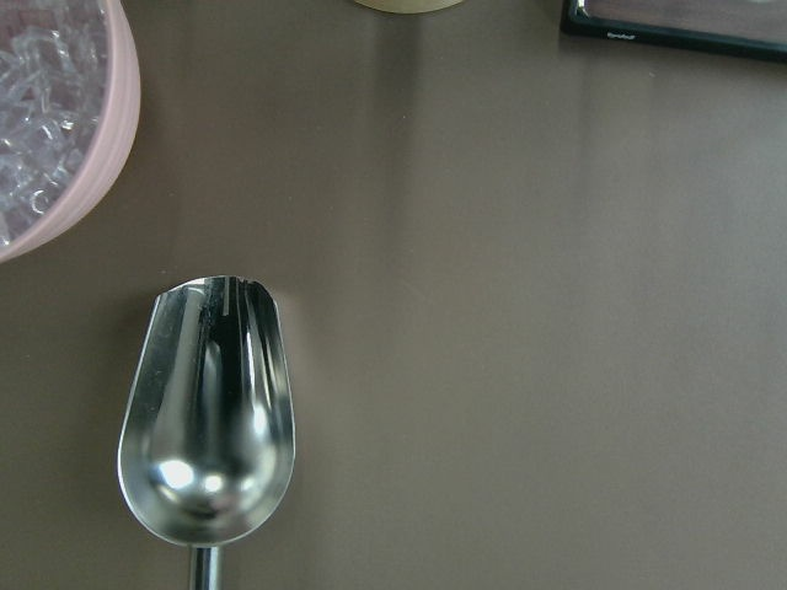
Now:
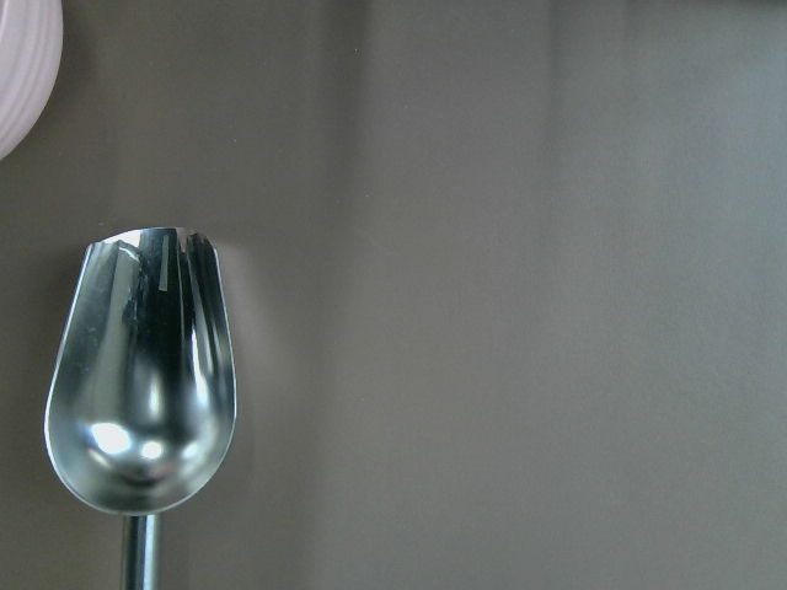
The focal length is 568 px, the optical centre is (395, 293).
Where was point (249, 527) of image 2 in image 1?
[295, 553]
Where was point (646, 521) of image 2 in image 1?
[659, 550]
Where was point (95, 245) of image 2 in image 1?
[162, 295]
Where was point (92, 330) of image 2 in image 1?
[158, 372]
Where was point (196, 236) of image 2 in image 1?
[254, 284]
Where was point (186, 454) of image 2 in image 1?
[244, 486]
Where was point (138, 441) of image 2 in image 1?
[200, 476]
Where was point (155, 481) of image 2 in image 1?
[216, 512]
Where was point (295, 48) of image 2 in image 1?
[348, 114]
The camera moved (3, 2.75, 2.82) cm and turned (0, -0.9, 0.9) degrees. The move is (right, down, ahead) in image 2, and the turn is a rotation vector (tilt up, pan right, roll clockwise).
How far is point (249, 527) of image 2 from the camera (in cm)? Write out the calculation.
Same point in image 1: (295, 553)
Lens distortion: small
With the camera's turn undone = (295, 553) rotated by (0, 0.9, -0.9) degrees = (308, 554)
Disparity in x = 308 - 249 = 59 px
Pixels from centre = 308 - 395 = -87 px
Depth = (focal length * move right - pixels from centre * move ahead) / disparity = (568 * 3 - (-87) * 2.82) / 59 = (1704 - (-245.34)) / 59 = 1949.34 / 59 = 33.0 cm
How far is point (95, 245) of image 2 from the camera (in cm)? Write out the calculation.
Same point in image 1: (162, 295)
Lens distortion: small
With the camera's turn undone = (162, 295) rotated by (0, 0.9, -0.9) degrees = (172, 299)
Disparity in x = 172 - 95 = 77 px
Pixels from centre = 172 - 395 = -223 px
Depth = (focal length * move right - pixels from centre * move ahead) / disparity = (568 * 3 - (-223) * 2.82) / 77 = (1704 - (-628.86)) / 77 = 2332.86 / 77 = 30.3 cm
